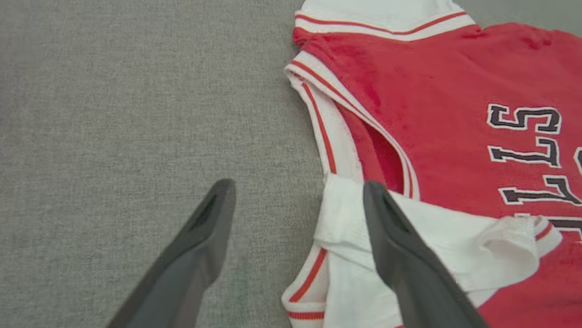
Operator: What's the straight distance from the spot at (489,186) over to the spot at (354,305) (cm)? Number only.
Robot: 13
Operator: Out of the spot at (143,316) and the spot at (28,280), which is closer in?
Robot: spot at (143,316)
Operator: So which is further, the spot at (489,186) or the spot at (386,316)?
Robot: spot at (489,186)
Operator: Please verify whether the lens is less than 13cm from the spot at (412,106). Write 1 for yes and 0 for no.
Robot: 0
Operator: What distance separates the spot at (354,305) from the camera (cm)? Number only.
Robot: 15
Operator: What's the spatial distance between the spot at (323,38) and the spot at (412,106) (cm)? Number only.
Robot: 8
Operator: Distance between the spot at (386,316) and the spot at (143,316) please
Answer in cm. Number only.
Robot: 13
Operator: Judge whether the spot at (323,38) lies more than 9cm away from the camera. Write 1 for yes and 0 for no.
Robot: 1
